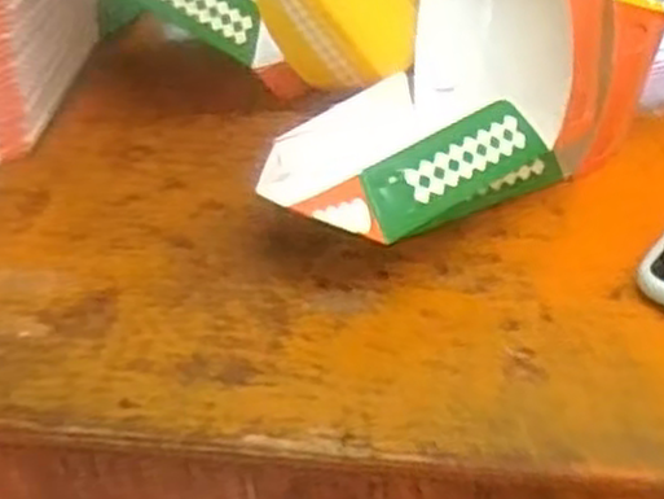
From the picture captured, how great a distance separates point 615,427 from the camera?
0.41 m

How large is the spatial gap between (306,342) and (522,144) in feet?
0.47

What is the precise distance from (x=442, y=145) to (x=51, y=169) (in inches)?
10.00

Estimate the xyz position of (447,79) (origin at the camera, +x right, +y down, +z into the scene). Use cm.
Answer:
(6.9, -10.3, 58.0)

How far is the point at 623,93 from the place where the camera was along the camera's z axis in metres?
0.52

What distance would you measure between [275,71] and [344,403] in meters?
0.25

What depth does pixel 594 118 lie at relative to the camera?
1.669 ft

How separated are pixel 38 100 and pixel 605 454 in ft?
1.29

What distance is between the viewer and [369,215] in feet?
1.45

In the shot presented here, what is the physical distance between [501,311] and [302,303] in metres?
0.10

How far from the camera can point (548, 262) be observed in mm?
491

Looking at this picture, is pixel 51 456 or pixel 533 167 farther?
pixel 533 167

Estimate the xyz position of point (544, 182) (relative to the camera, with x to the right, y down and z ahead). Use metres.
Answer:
(0.120, -0.038, 0.540)

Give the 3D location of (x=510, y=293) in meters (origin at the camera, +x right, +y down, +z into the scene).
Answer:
(0.088, 0.022, 0.477)

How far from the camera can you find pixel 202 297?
494 mm

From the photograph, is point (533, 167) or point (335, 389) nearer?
point (335, 389)

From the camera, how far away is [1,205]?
1.871 ft

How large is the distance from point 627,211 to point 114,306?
27.2cm

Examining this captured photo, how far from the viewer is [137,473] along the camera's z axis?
0.46 meters

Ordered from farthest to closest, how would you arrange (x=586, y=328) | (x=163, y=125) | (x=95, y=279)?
(x=163, y=125), (x=95, y=279), (x=586, y=328)

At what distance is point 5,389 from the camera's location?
461 millimetres

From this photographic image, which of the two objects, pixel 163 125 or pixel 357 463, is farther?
pixel 163 125

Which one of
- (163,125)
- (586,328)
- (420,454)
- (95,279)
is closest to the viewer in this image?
(420,454)
